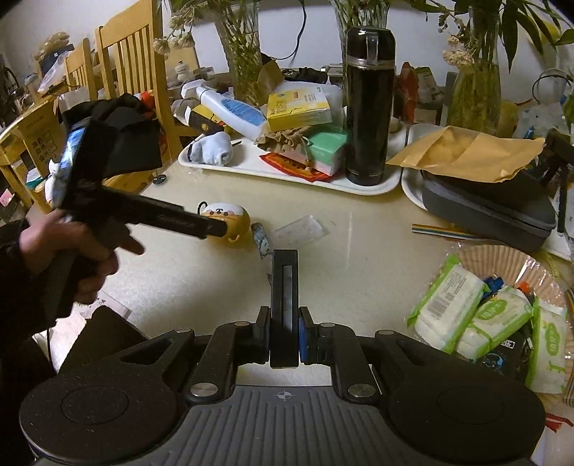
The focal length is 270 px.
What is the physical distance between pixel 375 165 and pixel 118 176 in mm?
631

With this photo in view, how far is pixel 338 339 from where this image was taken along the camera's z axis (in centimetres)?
8.8

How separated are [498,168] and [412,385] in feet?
0.811

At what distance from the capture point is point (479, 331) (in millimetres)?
197

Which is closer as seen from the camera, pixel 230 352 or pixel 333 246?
pixel 230 352

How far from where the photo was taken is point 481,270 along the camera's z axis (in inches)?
10.49

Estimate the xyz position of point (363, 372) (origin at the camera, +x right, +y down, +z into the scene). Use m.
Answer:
(0.021, 0.033, 0.064)

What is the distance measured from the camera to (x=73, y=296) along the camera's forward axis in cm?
18.7

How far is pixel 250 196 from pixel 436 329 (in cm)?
32.6

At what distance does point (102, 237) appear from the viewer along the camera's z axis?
0.623ft

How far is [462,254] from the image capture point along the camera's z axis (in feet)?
0.894

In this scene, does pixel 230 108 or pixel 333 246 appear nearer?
pixel 333 246

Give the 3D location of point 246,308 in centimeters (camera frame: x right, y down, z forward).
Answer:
(-4.3, 6.8, 30.0)

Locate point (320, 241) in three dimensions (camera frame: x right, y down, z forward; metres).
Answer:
(0.047, -0.010, 0.347)

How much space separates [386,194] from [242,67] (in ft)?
1.308

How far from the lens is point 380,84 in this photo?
273 millimetres

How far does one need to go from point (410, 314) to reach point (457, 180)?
17.5 cm

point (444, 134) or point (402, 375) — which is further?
point (444, 134)

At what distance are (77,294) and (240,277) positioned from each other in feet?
0.634

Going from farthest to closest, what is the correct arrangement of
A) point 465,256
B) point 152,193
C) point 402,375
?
point 152,193 > point 465,256 > point 402,375

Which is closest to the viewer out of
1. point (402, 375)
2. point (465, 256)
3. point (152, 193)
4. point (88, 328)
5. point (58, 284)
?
point (402, 375)

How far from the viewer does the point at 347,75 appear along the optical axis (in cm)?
29.4

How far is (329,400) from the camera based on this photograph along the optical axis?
0.175 ft
